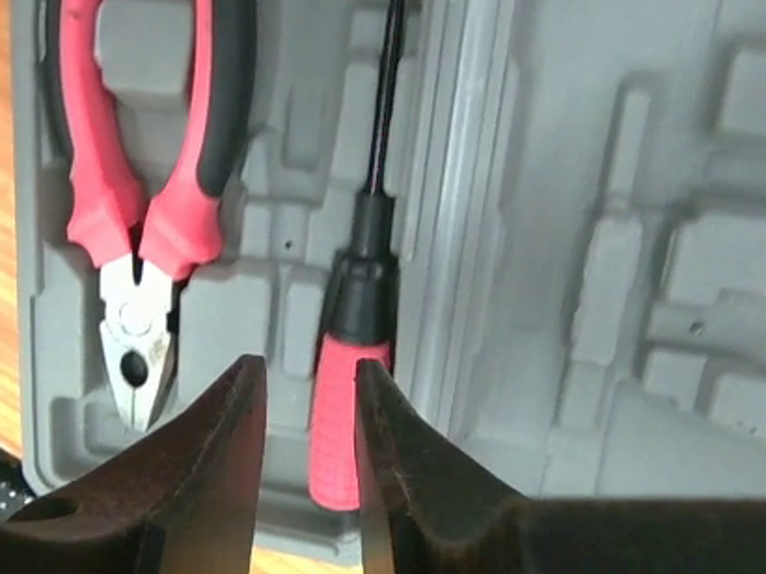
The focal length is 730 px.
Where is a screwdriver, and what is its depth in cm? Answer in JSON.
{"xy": [358, 319], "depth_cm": 20.2}
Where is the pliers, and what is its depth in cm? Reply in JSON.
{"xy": [144, 276], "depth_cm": 21.2}
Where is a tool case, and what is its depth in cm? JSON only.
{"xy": [666, 170], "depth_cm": 19.1}
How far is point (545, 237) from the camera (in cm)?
19.3
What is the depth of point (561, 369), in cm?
21.1
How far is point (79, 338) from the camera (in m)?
0.223
